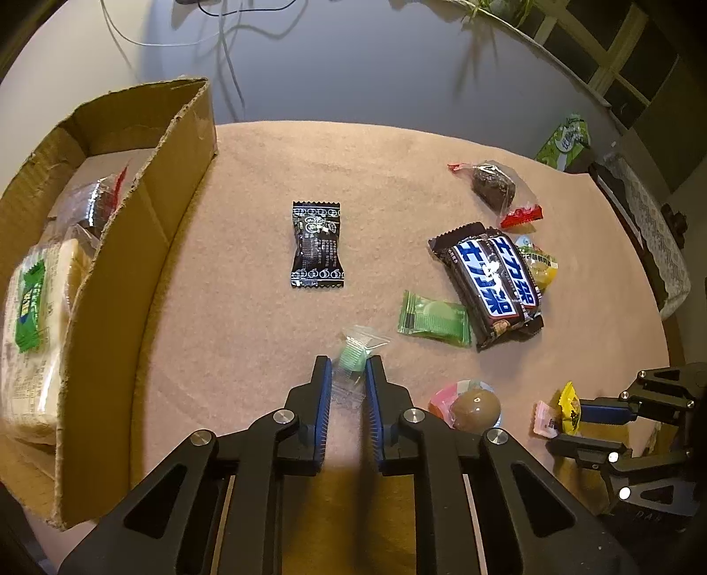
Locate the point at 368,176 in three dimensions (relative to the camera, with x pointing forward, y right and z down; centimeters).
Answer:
(18.5, 1.4, -8.5)

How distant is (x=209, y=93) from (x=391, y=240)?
0.156 meters

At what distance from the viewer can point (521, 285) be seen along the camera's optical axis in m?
0.152

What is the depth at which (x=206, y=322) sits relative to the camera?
4.80 inches

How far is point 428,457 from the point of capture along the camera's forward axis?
6.1 centimetres

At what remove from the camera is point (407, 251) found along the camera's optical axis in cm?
16.3

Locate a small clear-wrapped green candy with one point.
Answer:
[352,356]

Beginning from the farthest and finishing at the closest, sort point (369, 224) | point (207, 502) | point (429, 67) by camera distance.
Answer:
point (429, 67)
point (369, 224)
point (207, 502)

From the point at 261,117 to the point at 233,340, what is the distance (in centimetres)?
61.6

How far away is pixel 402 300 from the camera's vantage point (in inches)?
5.85

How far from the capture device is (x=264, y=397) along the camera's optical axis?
11.3 cm

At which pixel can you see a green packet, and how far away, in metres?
(433,319), 0.144 metres

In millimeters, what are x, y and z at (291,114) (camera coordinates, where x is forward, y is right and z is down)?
(535, -138, -425)

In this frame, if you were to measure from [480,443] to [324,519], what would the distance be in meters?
0.081

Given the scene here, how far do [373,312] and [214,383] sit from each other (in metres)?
0.088

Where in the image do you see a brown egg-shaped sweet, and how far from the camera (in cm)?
(475,409), 11.7 cm

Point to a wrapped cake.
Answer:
(33, 319)

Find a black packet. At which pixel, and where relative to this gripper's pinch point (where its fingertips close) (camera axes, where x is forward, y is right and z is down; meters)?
(316,246), offset (0.013, -0.017, -0.060)

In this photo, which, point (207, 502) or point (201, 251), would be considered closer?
point (207, 502)

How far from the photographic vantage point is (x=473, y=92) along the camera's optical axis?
510 millimetres

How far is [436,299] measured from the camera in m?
0.153

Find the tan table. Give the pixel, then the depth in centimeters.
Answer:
(248,336), 12.4 centimeters

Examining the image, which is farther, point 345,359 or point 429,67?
point 429,67
